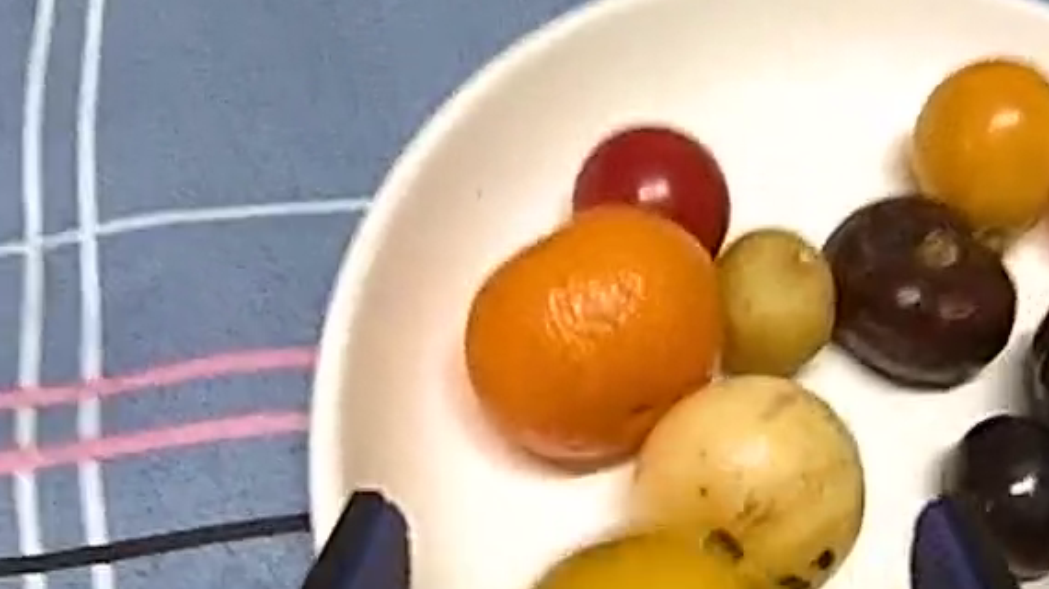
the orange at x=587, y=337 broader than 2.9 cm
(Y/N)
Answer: Y
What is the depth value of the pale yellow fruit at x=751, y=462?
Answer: 16.9 cm
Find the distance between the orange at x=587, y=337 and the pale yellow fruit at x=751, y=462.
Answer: 3.2 cm
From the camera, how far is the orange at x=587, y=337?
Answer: 17.4 cm
